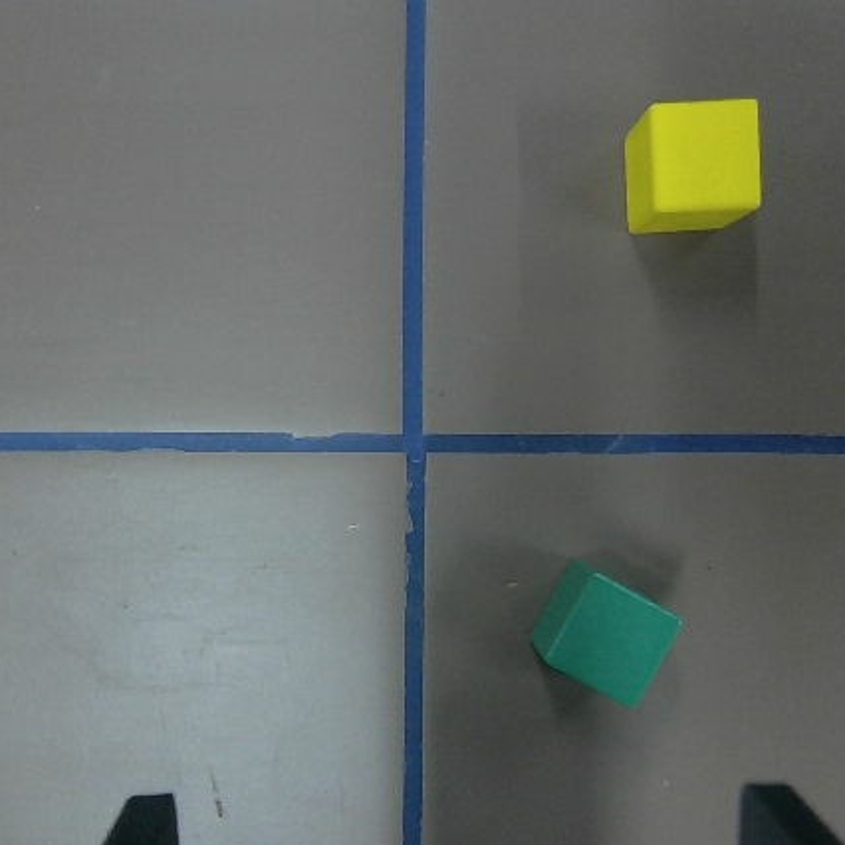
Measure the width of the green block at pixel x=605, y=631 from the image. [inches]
2.5 in.
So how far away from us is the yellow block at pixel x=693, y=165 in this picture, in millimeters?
418 mm.
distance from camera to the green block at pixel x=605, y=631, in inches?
16.9 in.
